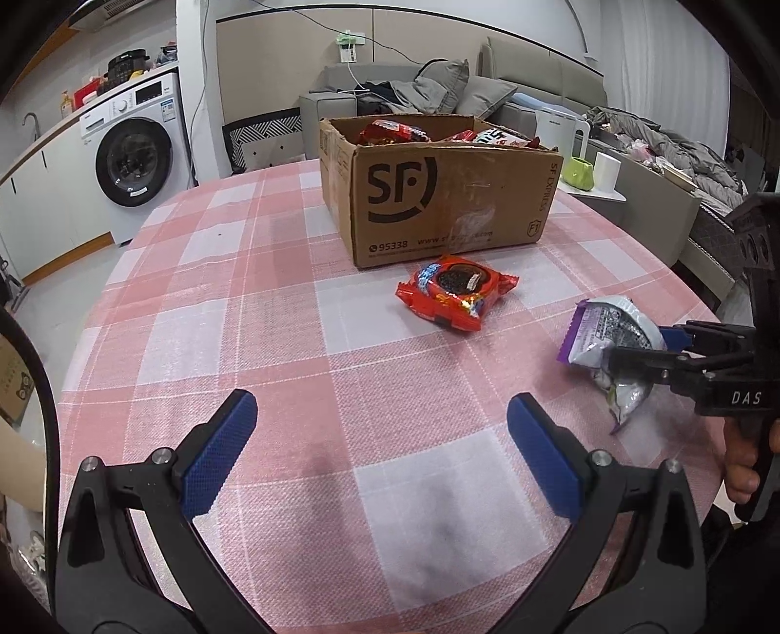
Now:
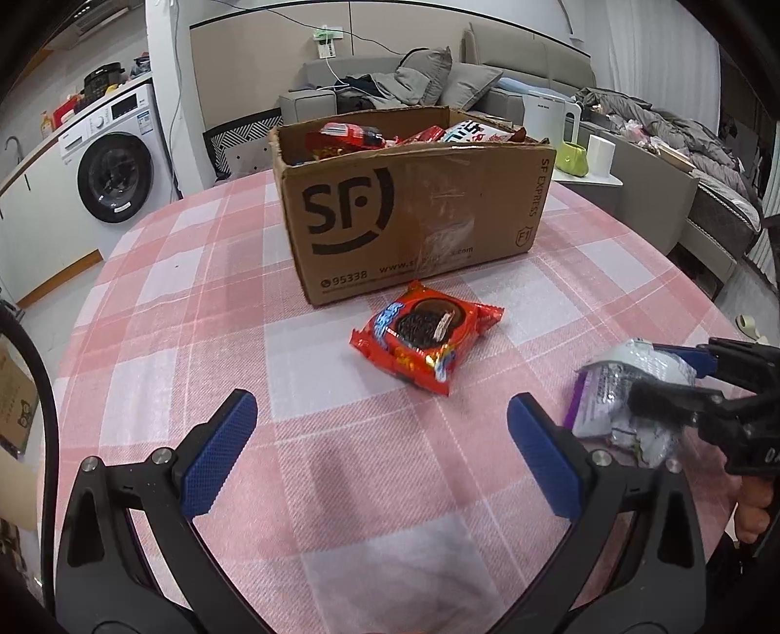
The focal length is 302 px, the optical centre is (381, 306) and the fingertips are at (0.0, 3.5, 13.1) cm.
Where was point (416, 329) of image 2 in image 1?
[453, 281]
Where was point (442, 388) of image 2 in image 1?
[475, 325]
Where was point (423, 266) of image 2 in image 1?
[452, 242]
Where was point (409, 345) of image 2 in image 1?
[447, 292]
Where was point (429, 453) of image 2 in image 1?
[464, 381]
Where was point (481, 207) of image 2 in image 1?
[501, 198]
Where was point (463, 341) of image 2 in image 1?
[489, 294]
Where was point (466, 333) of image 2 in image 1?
[491, 288]
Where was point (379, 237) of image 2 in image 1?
[421, 213]
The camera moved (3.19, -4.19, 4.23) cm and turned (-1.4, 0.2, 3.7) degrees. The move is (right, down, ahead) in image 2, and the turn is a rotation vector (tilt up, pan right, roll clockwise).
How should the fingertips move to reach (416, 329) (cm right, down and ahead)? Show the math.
Same point in image 1: (453, 281)
Lens distortion: small
Corrected for the turn = (453, 281) rotated by (1.4, -0.2, -3.7) degrees = (450, 269)
Parallax in y = 269 − 329 = -60 px
Pixels from centre = 269 − 306 = -37 px
Depth = (focal length × move down − pixels from centre × move ahead) ÷ parallax = (302 × (-4.19) − (-37) × 4.23) ÷ (-60) = (-1265.38 − (-156.51)) ÷ (-60) = -1108.87 ÷ (-60) = 18.5 cm
Right of the camera = (x − centre x) × depth ÷ focal length = (416 − 381) × 18.5 ÷ 302 = 2.1 cm
Down from the camera = (y − centre y) × depth ÷ focal length = (329 − 306) × 18.5 ÷ 302 = 1.4 cm
Offset = (right, down, depth) − fingertips = (2.1, 1.4, 18.5) − (0.0, 3.5, 13.1) = (2.1, -2.1, 5.4) cm
Is that point where the fingertips would close? no
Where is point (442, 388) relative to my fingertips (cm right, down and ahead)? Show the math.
Same point in image 1: (475, 325)
Lens distortion: small
Corrected for the turn = (475, 325) rotated by (1.4, -0.2, -3.7) degrees = (475, 312)
Parallax in y = 312 − 388 = -76 px
Pixels from centre = 312 − 306 = 6 px
Depth = (focal length × move down − pixels from centre × move ahead) ÷ parallax = (302 × (-4.19) − 6 × 4.23) ÷ (-76) = (-1265.38 − 25.38) ÷ (-76) = -1290.76 ÷ (-76) = 17.0 cm
Right of the camera ≈ 3.6 cm
Down from the camera ≈ 4.8 cm
Offset = (right, down, depth) − fingertips = (3.6, 4.8, 17.0) − (0.0, 3.5, 13.1) = (3.6, 1.3, 3.9) cm
Is that point where the fingertips would close? no
